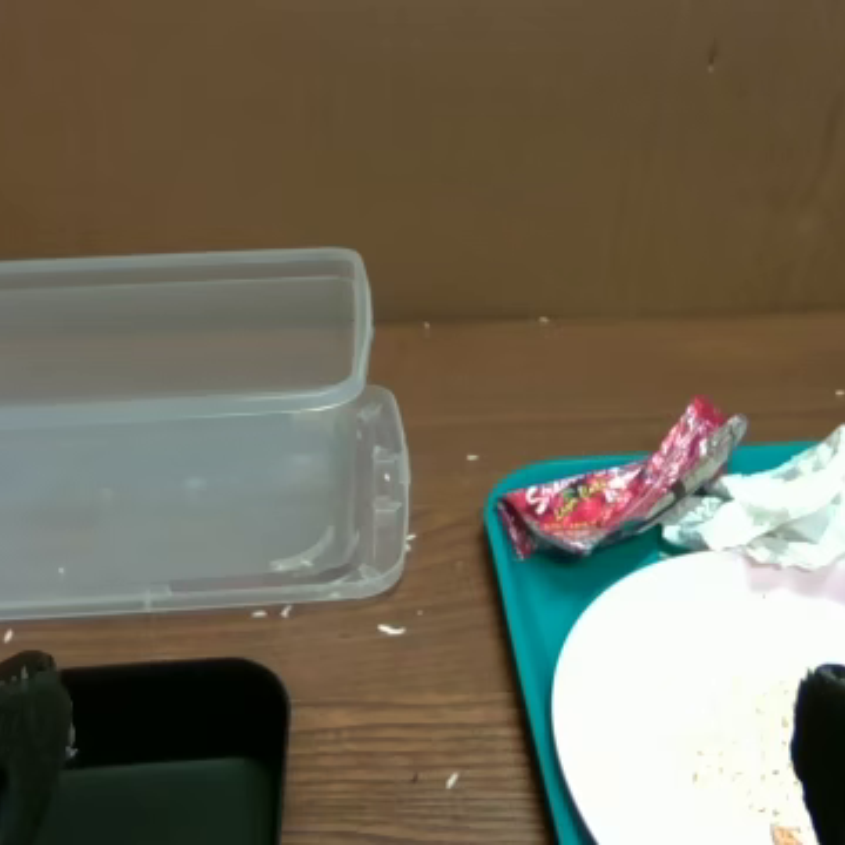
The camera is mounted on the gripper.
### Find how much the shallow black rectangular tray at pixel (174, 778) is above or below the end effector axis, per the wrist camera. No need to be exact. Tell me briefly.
0.16m down in the wrist view.

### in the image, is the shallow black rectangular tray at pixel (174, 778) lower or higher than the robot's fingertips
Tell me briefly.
The shallow black rectangular tray at pixel (174, 778) is lower in the image.

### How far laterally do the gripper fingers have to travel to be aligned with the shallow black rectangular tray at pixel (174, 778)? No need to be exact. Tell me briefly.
Just about 0.09m to the left.

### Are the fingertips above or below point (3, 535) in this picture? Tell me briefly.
The fingertips appear below point (3, 535) in the picture.

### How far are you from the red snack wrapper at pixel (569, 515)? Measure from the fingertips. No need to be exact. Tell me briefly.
Estimated at 0.28m.

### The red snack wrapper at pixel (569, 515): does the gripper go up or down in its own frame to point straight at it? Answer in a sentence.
It's down.

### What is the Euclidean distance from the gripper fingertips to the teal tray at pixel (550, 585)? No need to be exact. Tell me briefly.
Around 0.26m to the teal tray at pixel (550, 585).

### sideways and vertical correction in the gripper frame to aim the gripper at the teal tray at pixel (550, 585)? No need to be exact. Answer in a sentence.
The gripper should go 0.05m to the right and 0.15m down.

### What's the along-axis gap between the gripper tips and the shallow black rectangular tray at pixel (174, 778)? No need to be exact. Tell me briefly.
The shallow black rectangular tray at pixel (174, 778): 0.11m.

